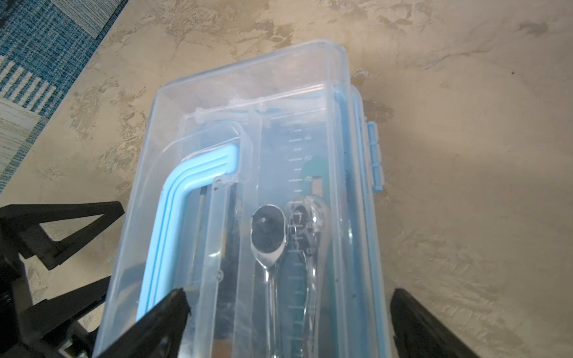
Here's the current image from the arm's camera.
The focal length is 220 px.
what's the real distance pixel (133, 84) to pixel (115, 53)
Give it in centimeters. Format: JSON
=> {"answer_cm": 12.7}
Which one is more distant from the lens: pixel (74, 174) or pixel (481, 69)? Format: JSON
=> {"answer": "pixel (74, 174)"}
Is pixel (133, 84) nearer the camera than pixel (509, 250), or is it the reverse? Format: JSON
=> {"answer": "pixel (509, 250)"}
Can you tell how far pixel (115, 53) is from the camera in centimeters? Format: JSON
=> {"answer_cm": 46.7}
